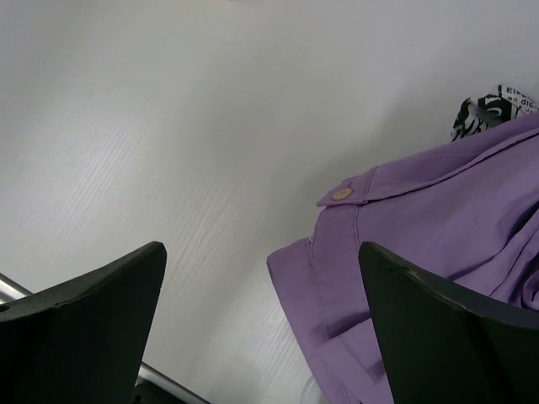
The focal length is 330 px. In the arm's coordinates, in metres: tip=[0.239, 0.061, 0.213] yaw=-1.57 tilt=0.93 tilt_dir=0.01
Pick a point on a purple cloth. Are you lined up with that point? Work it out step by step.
Purple cloth: pixel (451, 208)
Where the gripper would land if lowered straight down: (266, 234)
Offset right in the image ≈ 0.107 m
Offset up in the image ≈ 0.021 m
Image right, in the arm's axes = (cos(yaw), sin(yaw)) = (cos(-1.57), sin(-1.57)) = (0.001, -1.000)
Image up, in the arm's axes = (-sin(yaw), cos(yaw)) = (1.000, 0.001)
Move = offset right · image right + offset up · image up = 0.107 · (0.001, -1.000) + 0.021 · (1.000, 0.001) = (0.021, -0.107) m
Target = tip + move = (0.239, 0.061) + (0.021, -0.107) = (0.260, -0.046) m
Length of the move = √(0.021² + (-0.107)²) = 0.109 m
Lined up (within 0.02 m)? 0.109 ≥ 0.02, so no
